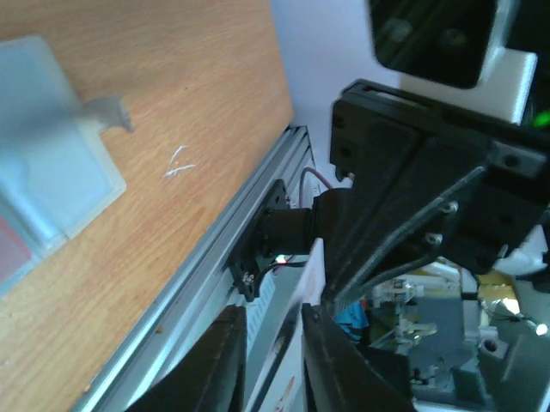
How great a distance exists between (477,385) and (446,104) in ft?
10.416

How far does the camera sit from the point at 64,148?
0.198m

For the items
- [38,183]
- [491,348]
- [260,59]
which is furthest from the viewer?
[491,348]

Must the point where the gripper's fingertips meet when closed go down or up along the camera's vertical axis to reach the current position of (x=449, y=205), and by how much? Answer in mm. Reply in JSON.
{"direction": "up", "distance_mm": 33}

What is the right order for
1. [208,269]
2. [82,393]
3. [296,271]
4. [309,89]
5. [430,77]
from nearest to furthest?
[430,77] < [82,393] < [208,269] < [296,271] < [309,89]

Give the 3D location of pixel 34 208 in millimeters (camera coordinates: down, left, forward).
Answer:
(2, 128, 179)

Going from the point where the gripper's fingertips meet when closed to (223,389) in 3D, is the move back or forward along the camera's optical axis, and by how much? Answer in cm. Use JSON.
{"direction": "back", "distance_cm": 2.9}

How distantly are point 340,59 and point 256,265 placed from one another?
16.07 inches

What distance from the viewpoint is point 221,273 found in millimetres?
363

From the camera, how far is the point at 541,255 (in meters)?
0.374

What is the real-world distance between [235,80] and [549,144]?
353mm

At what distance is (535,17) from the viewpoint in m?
0.096

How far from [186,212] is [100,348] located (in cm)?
13.3

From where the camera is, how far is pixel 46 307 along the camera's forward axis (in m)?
0.188

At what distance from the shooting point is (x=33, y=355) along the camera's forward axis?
0.590 feet

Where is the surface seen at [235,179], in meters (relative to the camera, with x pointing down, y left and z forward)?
(-0.029, 0.044, 0.406)

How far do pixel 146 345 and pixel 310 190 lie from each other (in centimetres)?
49.9

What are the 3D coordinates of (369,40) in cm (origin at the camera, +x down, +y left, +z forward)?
(-27.9, -16.6, 57.3)

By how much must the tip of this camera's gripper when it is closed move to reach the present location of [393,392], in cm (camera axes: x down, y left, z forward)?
(-0.4, -1.9, -4.2)

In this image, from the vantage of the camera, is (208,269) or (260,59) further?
(260,59)

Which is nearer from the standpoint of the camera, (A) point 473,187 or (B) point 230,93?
(A) point 473,187

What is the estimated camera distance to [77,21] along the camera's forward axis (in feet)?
0.705

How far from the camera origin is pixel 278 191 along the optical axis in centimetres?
50.3

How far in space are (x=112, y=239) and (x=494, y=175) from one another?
0.228 m

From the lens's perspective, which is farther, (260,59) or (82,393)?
(260,59)

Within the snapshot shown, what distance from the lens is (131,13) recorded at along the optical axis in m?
0.260

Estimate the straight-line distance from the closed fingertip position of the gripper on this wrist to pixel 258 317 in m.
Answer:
0.353
